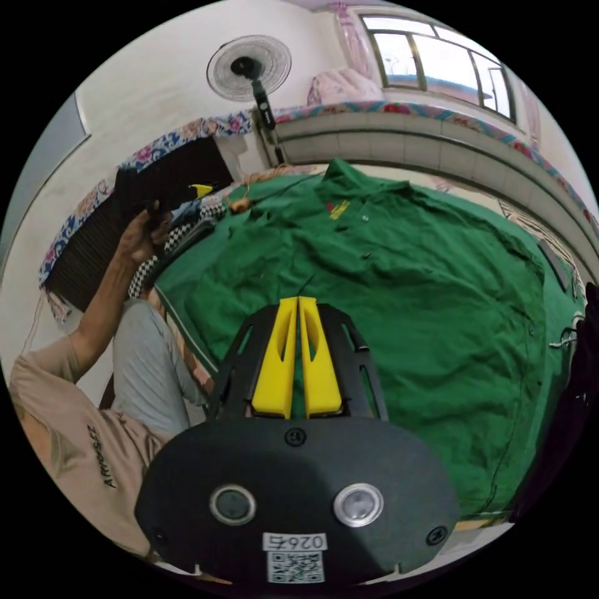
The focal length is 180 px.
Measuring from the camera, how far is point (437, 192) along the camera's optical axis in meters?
0.512

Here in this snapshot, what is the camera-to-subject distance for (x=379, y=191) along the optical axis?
495 millimetres

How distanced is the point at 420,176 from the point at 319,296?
0.963m

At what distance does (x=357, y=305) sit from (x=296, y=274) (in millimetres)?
159

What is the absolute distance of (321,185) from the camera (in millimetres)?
605

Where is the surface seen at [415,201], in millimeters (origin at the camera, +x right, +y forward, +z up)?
(398, 453, 344)

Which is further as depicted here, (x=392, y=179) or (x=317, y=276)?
(x=392, y=179)

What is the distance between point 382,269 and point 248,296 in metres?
0.320

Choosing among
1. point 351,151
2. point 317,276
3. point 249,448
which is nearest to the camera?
point 249,448

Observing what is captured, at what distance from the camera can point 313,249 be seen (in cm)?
42.5

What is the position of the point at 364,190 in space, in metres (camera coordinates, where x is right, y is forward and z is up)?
(0.240, 0.528, 0.407)

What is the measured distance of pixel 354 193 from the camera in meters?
0.526

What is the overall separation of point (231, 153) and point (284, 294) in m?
1.782

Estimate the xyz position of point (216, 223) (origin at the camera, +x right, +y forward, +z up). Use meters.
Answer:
(-0.403, 0.768, 0.401)

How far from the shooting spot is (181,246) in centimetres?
70.3

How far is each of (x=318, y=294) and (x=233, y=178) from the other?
1690 mm

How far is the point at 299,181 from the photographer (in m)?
0.818

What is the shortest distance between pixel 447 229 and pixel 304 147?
1776 mm

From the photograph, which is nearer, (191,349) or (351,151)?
(191,349)

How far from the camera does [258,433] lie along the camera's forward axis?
46 millimetres

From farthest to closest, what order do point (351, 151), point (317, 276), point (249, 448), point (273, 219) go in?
point (351, 151), point (273, 219), point (317, 276), point (249, 448)

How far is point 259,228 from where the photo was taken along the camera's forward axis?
55.3 centimetres

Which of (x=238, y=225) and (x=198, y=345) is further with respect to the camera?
(x=238, y=225)
